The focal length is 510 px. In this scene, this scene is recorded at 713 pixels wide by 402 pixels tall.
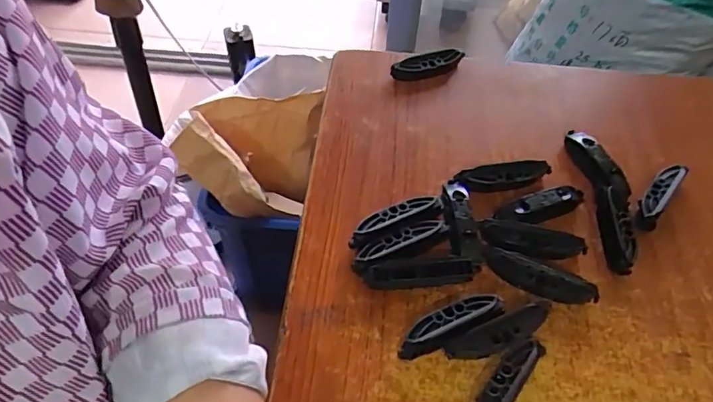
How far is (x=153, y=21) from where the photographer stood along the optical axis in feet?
4.575

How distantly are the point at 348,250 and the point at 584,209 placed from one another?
0.646 ft

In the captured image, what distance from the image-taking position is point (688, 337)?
35.3 centimetres

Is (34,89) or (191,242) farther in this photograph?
(191,242)

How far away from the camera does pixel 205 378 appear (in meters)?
0.221

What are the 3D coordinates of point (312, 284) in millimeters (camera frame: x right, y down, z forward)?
(-32, 61, 371)

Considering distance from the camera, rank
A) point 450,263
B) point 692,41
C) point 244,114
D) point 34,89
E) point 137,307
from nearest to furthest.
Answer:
point 34,89 < point 137,307 < point 450,263 < point 244,114 < point 692,41

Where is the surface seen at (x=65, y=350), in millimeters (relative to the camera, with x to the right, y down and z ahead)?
(-126, 65, 220)

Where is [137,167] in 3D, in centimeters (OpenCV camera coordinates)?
(-12.2, -1.9, 28.3)

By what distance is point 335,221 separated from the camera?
1.334ft

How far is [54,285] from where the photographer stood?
20.3 centimetres

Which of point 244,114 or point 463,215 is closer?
point 463,215

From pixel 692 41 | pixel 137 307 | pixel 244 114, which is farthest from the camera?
pixel 692 41

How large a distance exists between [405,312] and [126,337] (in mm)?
190

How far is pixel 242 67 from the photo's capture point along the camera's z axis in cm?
110.2

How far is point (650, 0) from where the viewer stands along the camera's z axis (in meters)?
0.851

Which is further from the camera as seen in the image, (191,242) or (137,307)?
(191,242)

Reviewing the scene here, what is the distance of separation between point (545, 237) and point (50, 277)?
1.038 ft

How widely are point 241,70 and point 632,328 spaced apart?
37.78 inches

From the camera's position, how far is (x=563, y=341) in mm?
351

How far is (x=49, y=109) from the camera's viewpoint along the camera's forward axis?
0.221 metres

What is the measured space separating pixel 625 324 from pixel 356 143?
26.2 centimetres

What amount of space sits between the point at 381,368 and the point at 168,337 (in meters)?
0.153
